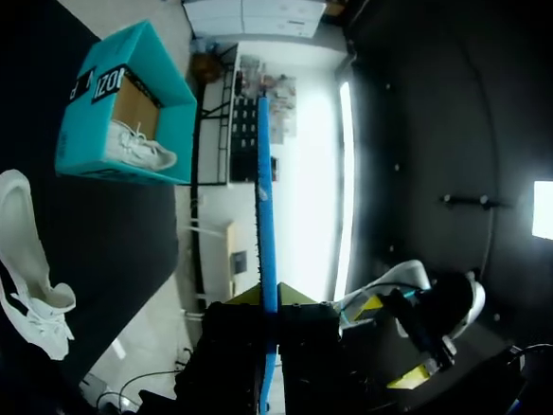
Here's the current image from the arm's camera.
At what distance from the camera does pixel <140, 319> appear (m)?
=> 1.35 m
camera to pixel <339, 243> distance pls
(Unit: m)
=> 3.26 m
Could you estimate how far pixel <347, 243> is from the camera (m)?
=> 2.81 m
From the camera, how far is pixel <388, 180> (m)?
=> 2.93 m
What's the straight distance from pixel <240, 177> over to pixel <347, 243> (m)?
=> 1.80 m
